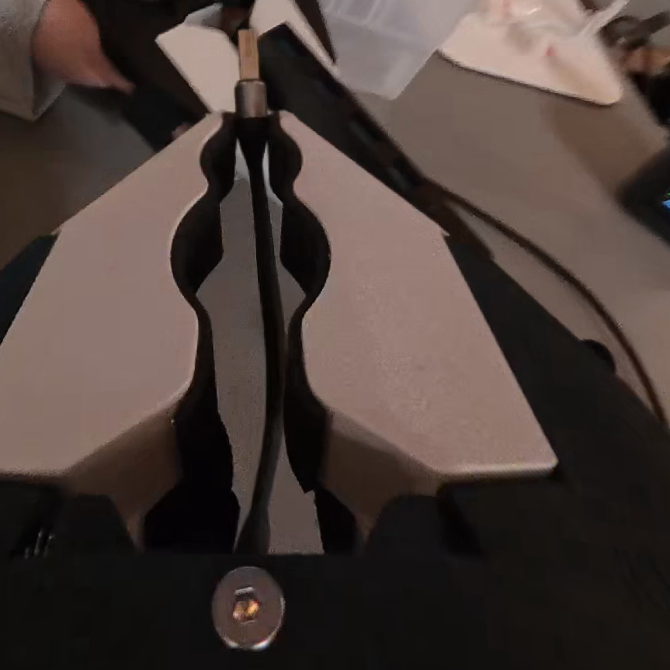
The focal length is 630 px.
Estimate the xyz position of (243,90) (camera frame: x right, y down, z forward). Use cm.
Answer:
(-2.0, -5.5, 12.9)

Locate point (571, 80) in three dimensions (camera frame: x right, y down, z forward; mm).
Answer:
(182, -199, 475)

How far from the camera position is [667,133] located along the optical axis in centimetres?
53.7

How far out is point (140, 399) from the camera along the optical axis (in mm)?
73

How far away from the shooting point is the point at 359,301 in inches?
3.42

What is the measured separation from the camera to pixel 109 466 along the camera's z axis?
0.225ft

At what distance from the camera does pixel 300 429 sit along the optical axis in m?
0.080

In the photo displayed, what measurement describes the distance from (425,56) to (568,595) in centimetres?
34.5

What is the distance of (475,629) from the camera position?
58mm

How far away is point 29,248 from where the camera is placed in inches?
3.47

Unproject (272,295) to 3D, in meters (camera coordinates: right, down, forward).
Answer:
(-0.014, -0.010, 0.143)

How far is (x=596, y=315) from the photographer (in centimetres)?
36.9

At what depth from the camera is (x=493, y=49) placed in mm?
454
